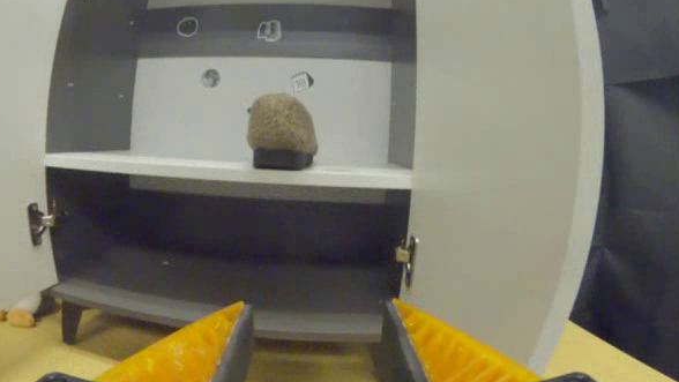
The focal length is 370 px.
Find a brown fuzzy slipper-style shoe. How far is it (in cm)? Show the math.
Location: (281, 124)
Opposite edges: (247, 131), (314, 131)
Apparent size = 314 - 247 = 67 px
Real size ≈ 6.9 cm
Depth = focal length · real size / apparent size = 370 · 6.9 / 67 = 38.1 cm
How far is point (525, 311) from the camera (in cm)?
14.9
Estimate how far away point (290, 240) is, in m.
0.652
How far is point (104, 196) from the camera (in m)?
0.558
